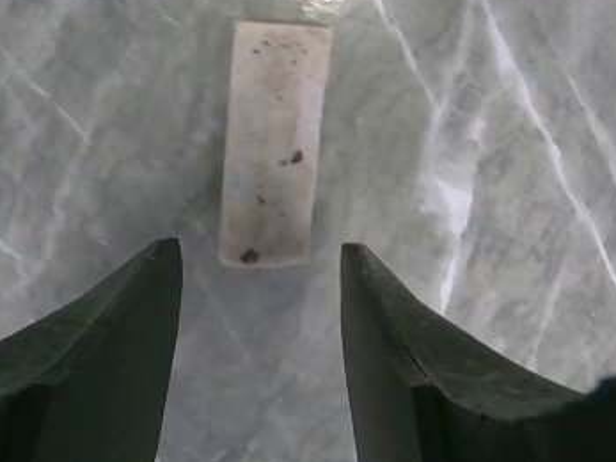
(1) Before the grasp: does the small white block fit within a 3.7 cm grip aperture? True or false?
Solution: True.
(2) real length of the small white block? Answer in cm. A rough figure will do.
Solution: 6
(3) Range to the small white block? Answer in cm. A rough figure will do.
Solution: 15
